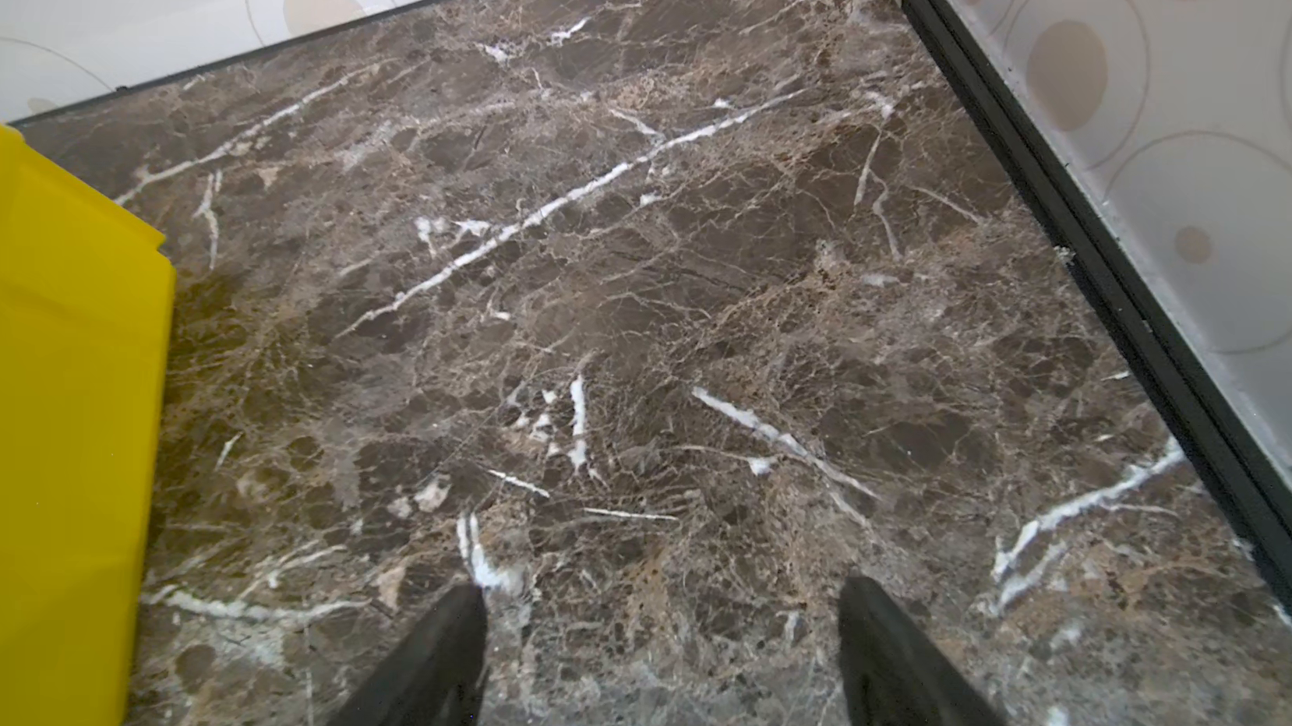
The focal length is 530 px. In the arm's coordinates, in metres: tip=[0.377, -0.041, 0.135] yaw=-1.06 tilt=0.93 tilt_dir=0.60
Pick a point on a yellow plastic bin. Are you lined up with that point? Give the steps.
Yellow plastic bin: pixel (42, 270)
Where the gripper would land if lowered straight down: (696, 595)
Error right in the picture ≈ -0.260 m
Error up in the picture ≈ 0.115 m
Picture right, in the arm's axes = (cos(yaw), sin(yaw)) = (cos(-1.06), sin(-1.06)) = (0.489, -0.872)
Picture up, in the arm's axes = (-sin(yaw), cos(yaw)) = (0.872, 0.489)
Move = error right × picture right + error up × picture up = -0.260 × (0.489, -0.872) + 0.115 × (0.872, 0.489) = (-0.027, 0.283) m
Goal = tip + move = (0.377, -0.041) + (-0.027, 0.283) = (0.350, 0.242) m
Distance to move = √((-0.027)² + 0.283²) = 0.284 m
Lined up (within 0.02 m)? 0.284 ≥ 0.02, so no
